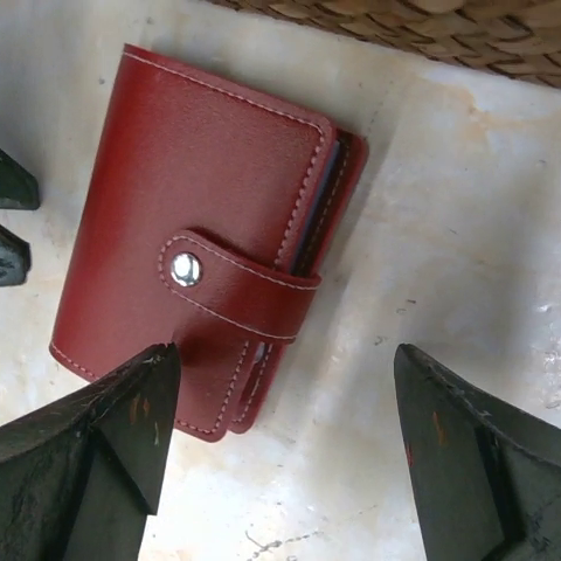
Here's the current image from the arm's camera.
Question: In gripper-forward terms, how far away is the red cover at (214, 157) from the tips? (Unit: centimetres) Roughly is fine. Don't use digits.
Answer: three centimetres

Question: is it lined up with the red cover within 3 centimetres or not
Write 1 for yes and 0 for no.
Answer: 0

